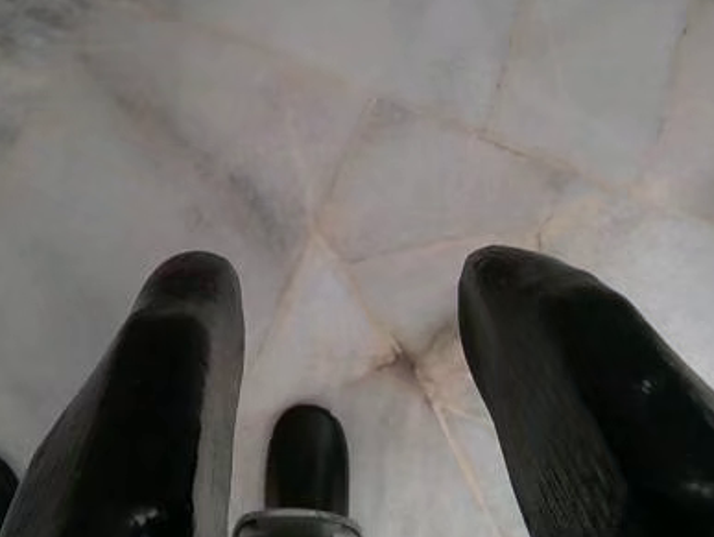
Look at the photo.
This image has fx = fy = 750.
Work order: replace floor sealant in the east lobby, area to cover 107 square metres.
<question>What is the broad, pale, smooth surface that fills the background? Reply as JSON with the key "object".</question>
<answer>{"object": "floor"}</answer>
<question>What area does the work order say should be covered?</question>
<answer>The work order says to cover 107 square metres.</answer>
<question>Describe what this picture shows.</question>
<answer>Two large dark gripper fingers and a smaller black rounded part between them extend over a pale, marble-like floor.</answer>
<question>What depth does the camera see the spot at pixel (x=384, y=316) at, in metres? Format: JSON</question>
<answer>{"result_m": 0.676}</answer>
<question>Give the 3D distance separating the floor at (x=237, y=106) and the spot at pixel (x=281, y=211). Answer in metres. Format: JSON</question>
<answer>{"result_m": 0.114}</answer>
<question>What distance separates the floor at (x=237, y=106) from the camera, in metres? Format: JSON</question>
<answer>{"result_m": 0.705}</answer>
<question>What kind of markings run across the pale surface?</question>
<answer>Thin tan or brownish veins</answer>
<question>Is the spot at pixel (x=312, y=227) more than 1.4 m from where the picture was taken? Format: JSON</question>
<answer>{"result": false}</answer>
